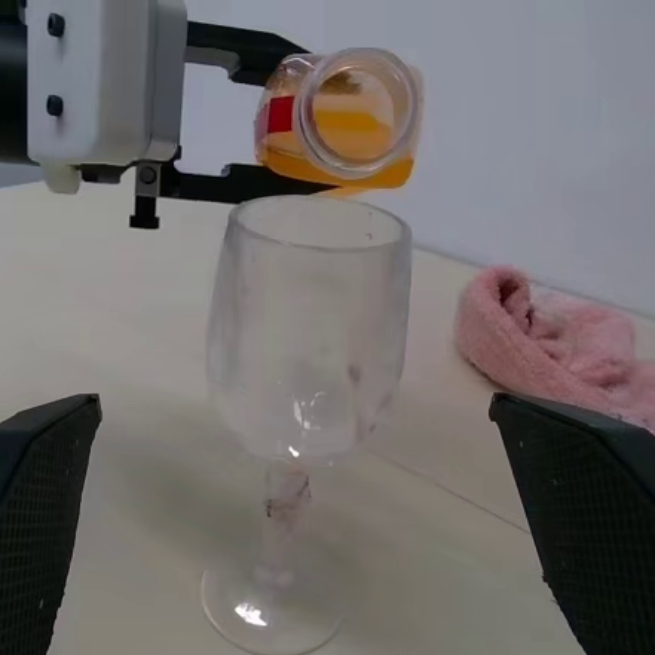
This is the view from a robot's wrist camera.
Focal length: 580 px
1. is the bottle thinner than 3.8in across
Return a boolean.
True
